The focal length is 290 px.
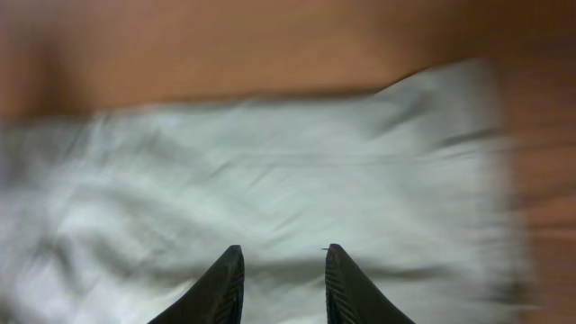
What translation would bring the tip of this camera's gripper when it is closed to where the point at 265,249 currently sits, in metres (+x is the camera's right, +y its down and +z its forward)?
(-0.017, 0.041, 0.153)

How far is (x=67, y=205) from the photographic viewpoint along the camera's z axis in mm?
330

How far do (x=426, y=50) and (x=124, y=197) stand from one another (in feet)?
0.983

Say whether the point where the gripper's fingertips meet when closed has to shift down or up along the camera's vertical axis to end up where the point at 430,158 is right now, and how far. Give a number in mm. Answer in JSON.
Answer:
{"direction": "up", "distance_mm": 36}

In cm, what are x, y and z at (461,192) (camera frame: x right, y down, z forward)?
(11.7, 2.1, 19.3)

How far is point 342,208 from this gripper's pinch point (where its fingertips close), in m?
0.134

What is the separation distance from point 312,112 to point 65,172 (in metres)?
0.292

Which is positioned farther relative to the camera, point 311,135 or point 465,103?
point 311,135

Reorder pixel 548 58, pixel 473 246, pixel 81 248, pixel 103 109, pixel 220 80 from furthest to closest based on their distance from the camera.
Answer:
pixel 81 248 > pixel 103 109 > pixel 220 80 > pixel 473 246 > pixel 548 58

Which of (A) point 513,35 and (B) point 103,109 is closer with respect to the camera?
(A) point 513,35

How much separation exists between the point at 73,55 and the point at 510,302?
437mm

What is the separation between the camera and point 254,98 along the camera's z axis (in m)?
0.237

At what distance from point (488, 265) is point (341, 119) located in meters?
0.139

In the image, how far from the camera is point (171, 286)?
0.948 feet

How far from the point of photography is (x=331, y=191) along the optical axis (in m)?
0.223

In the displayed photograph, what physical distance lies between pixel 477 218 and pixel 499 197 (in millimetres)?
19

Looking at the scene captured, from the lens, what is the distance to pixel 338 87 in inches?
8.39

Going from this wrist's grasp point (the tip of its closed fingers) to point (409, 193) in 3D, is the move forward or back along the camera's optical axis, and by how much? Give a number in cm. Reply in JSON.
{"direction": "forward", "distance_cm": 10.9}

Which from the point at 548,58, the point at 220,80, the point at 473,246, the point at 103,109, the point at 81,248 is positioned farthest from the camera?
the point at 81,248

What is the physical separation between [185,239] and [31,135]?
9.33 inches

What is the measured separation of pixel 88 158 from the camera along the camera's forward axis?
0.310m

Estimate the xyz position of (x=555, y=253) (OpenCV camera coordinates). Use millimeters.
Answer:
(167, 57, 179)

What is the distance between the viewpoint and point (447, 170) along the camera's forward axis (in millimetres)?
194

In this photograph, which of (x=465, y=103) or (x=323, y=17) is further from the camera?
(x=323, y=17)

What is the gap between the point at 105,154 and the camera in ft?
0.987

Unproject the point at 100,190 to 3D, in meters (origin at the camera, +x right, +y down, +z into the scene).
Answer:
(-0.197, 0.032, 0.309)

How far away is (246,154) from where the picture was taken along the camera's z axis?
24.5cm
